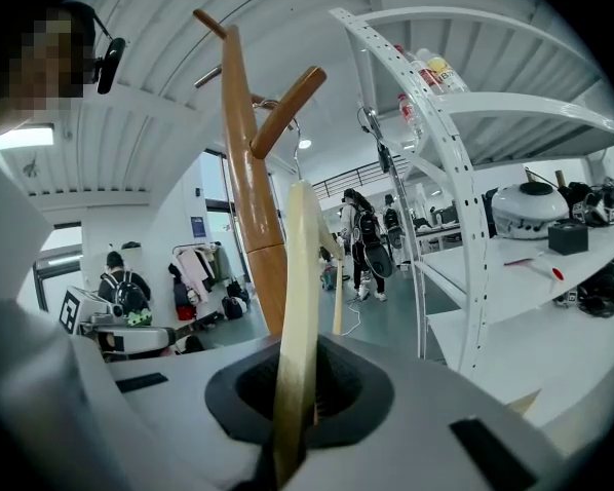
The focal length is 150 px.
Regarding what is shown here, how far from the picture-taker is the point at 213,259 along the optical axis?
2.51 metres

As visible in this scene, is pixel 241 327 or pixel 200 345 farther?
pixel 241 327

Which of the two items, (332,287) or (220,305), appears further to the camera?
(332,287)

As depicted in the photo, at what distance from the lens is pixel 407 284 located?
2095mm

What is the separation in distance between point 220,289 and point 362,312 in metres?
2.40

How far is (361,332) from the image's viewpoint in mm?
1361

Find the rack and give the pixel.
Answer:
(250, 181)

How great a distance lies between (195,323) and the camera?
2020 mm

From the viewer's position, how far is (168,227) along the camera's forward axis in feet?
6.68

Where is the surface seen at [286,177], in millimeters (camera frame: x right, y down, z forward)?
(-705, -2418, 5218)

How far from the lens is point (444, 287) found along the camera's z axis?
357mm

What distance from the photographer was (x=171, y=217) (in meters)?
2.10

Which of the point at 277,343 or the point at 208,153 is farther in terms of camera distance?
the point at 208,153

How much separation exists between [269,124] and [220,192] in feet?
13.66

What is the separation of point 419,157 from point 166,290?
3.01 metres

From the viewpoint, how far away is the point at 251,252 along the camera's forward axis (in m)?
0.11

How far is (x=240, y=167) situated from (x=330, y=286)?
3215 mm

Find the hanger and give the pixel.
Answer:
(298, 294)

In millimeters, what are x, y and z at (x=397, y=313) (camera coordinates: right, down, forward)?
(988, 736, 1454)
